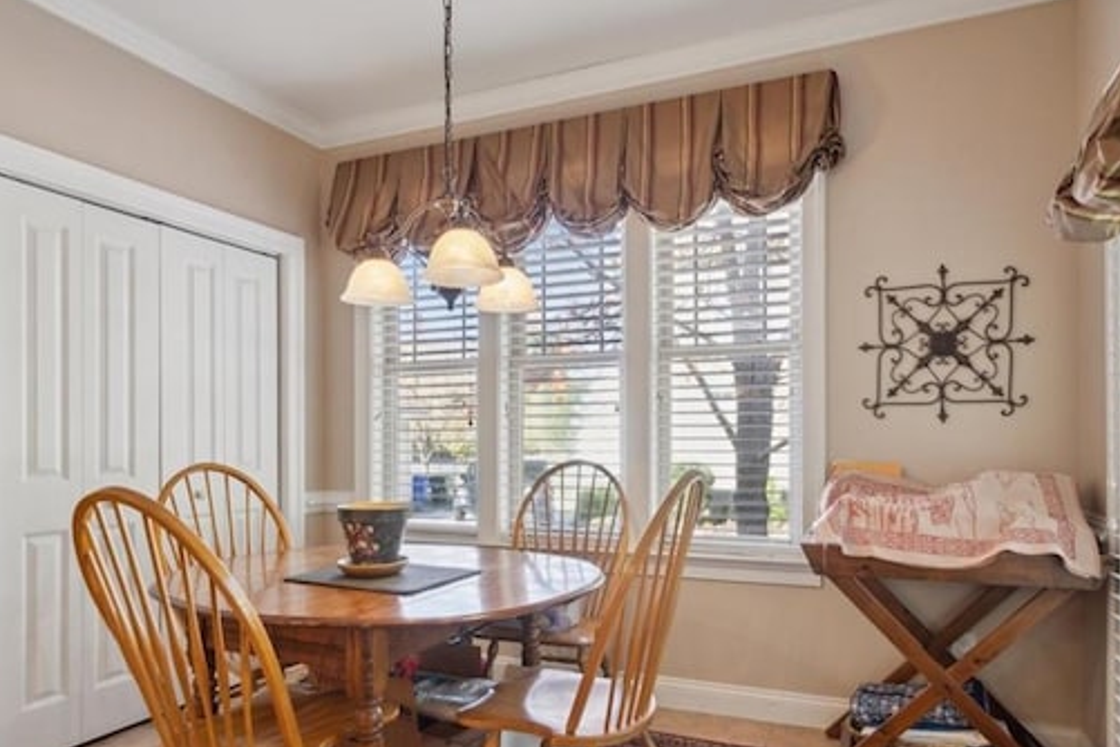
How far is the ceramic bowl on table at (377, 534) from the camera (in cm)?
198.9
